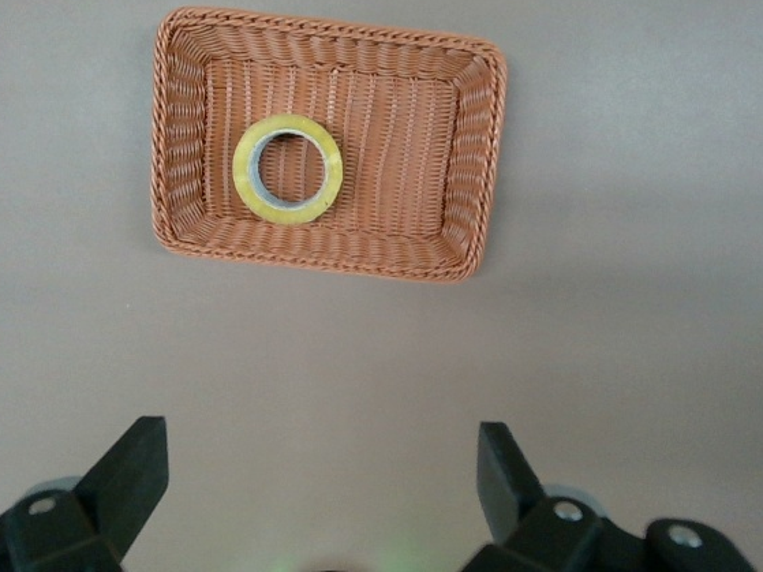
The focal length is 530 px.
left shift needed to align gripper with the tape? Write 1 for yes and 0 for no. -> 1
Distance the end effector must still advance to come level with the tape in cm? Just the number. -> 39.9
